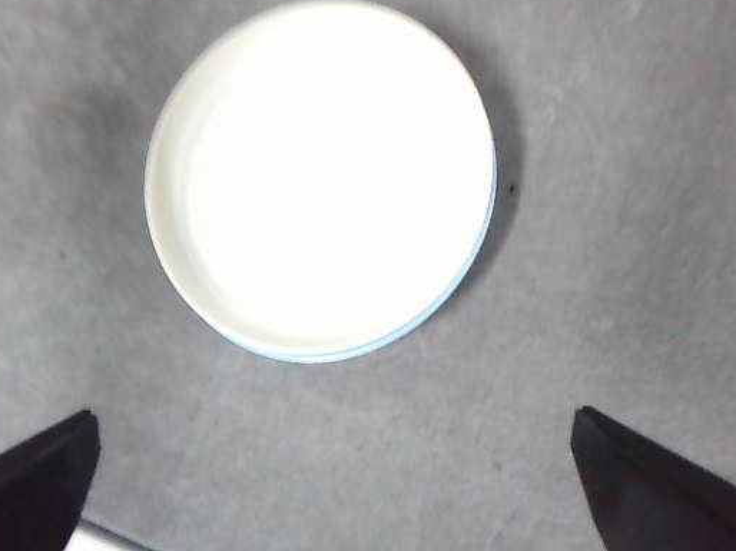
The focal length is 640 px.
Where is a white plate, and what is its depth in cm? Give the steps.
Location: (321, 165)
Edges: (160, 260), (480, 100)
Apparent size = sqrt((480 - 160)^2 + (260 - 100)^2) = 358 px
Real size: about 20.7 cm
Depth = focal length * real size / apparent size = 640 * 20.7 / 358 = 37.0 cm
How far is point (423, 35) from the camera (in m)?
0.365
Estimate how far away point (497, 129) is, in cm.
36.6
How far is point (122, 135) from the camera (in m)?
0.448
